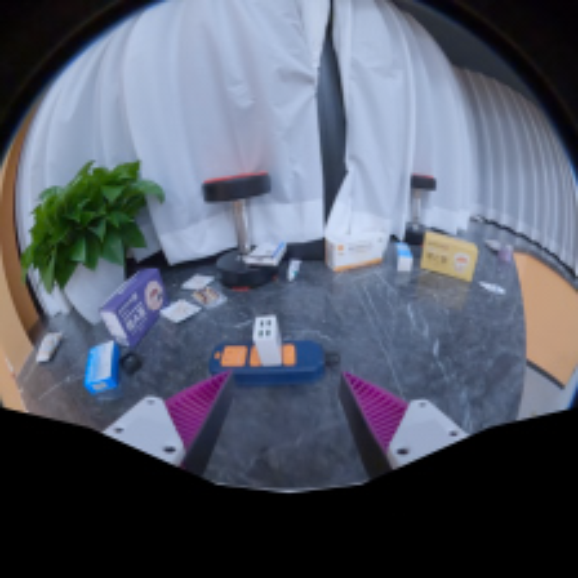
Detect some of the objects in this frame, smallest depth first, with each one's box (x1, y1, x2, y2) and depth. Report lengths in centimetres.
white power adapter: [253, 315, 281, 366], 27.6 cm
blue power strip: [209, 341, 325, 384], 29.8 cm
small black object: [119, 354, 142, 374], 31.9 cm
small black object: [325, 351, 341, 366], 31.9 cm
purple box: [101, 268, 168, 346], 38.5 cm
black round stool: [204, 173, 279, 289], 43.0 cm
white packet: [160, 299, 201, 323], 47.5 cm
yellow box: [421, 232, 477, 281], 52.5 cm
small black object: [217, 250, 279, 289], 52.8 cm
small blue white box: [397, 243, 413, 271], 56.6 cm
white orange box: [325, 232, 387, 271], 59.8 cm
white packet: [181, 274, 214, 292], 60.9 cm
black round stool: [405, 175, 436, 245], 74.5 cm

